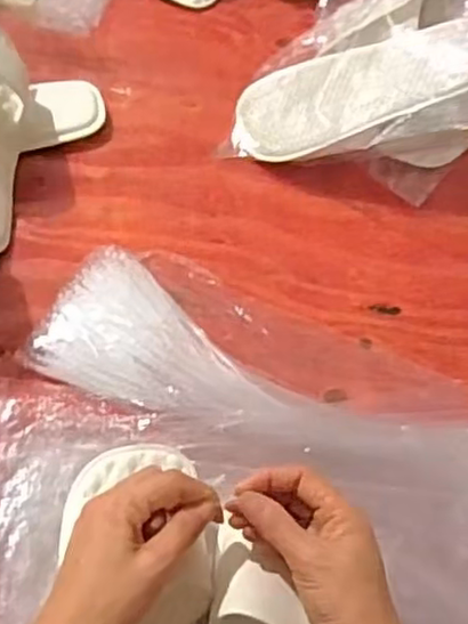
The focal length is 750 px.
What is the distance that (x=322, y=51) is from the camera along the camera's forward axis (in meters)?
0.738

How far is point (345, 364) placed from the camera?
0.625 metres

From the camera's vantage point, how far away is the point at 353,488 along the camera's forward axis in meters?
0.545

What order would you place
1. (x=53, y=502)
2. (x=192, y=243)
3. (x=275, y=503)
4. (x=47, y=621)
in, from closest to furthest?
(x=47, y=621) → (x=275, y=503) → (x=53, y=502) → (x=192, y=243)

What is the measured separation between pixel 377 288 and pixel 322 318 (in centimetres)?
6.1

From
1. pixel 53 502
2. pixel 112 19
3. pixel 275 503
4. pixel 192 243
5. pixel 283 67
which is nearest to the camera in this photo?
pixel 275 503

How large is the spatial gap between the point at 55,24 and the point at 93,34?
41 millimetres

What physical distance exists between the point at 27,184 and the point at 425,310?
377 mm

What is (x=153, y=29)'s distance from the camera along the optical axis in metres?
0.835

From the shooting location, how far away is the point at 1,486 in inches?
20.57

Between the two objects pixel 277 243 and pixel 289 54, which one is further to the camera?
pixel 289 54

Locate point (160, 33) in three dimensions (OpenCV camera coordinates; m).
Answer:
(-0.084, -0.308, 0.834)

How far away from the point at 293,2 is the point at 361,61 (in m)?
0.233

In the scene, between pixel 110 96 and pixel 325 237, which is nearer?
pixel 325 237

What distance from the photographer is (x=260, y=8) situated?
0.880 metres

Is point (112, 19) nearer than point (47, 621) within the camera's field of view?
No

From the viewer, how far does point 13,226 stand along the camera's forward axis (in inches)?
25.95

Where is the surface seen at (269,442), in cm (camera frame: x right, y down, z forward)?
(2.5, 9.7, 56.0)

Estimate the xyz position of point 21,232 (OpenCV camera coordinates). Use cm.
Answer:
(-19.1, -7.2, 65.9)

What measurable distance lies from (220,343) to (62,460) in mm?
164

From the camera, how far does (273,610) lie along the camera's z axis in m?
0.459

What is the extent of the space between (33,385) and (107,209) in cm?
20.0

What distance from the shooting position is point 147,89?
787 millimetres
